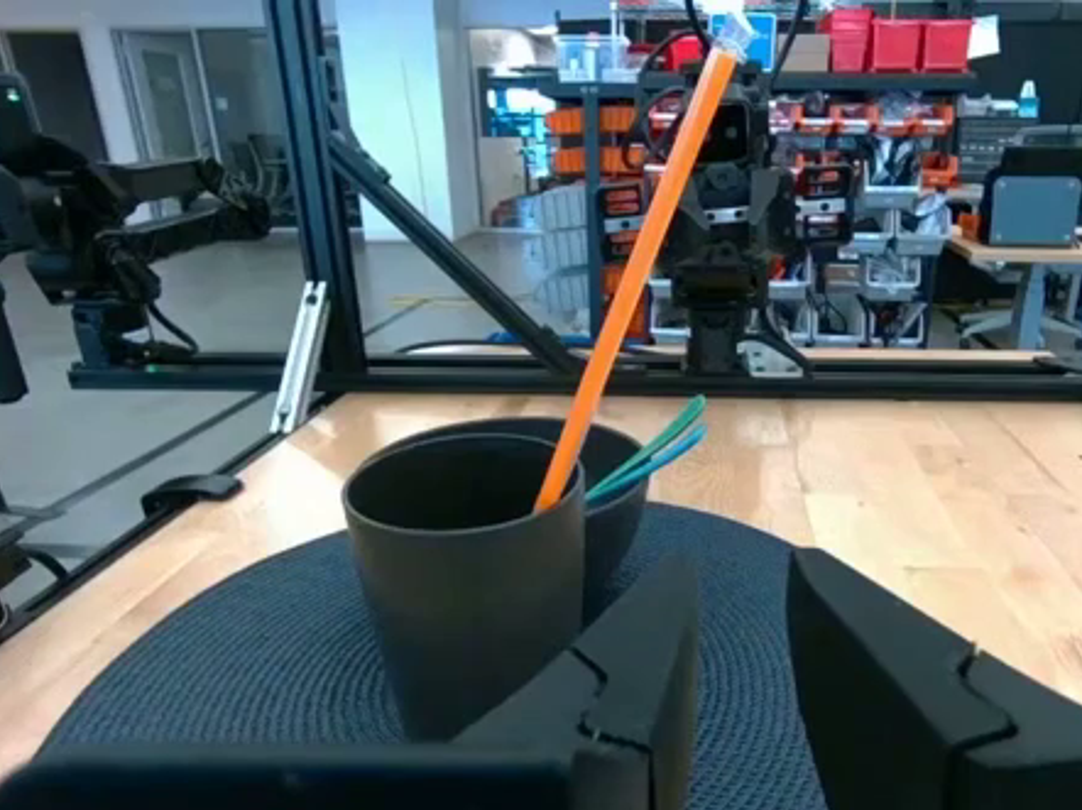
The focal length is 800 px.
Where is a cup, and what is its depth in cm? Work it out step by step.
Position in the image: (466, 559)
Endpoints: (368, 601), (581, 558)
Size in the image = √((581 − 368)² + (601 − 558)²) = 217 px
Real size ≈ 6.7 cm
Depth = focal length × real size ÷ size in the image = 800 × 6.7 ÷ 217 = 24.7 cm
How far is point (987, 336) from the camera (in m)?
3.942
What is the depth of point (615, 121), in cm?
260.1
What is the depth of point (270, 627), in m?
0.402
